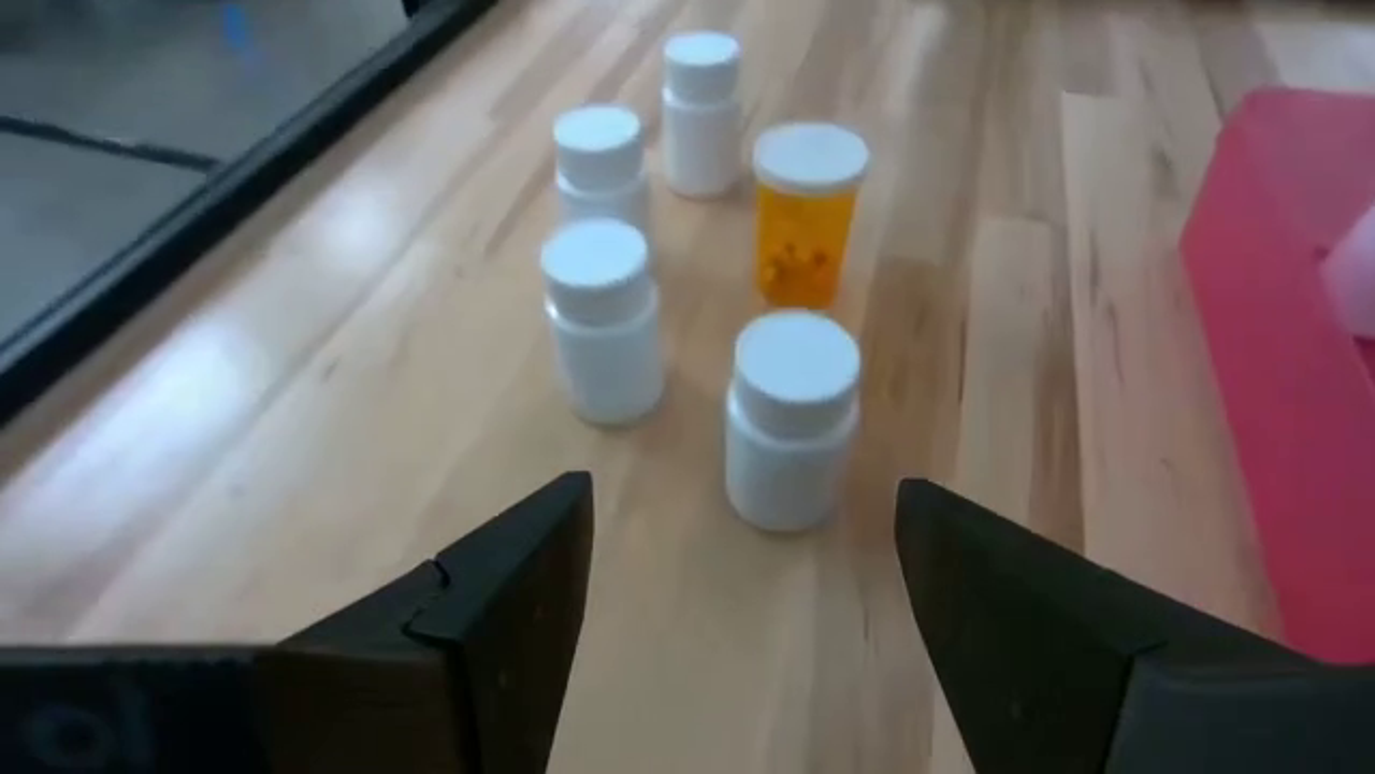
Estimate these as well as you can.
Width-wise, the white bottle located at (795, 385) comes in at 0.038m.
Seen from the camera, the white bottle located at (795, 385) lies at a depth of 0.190m.
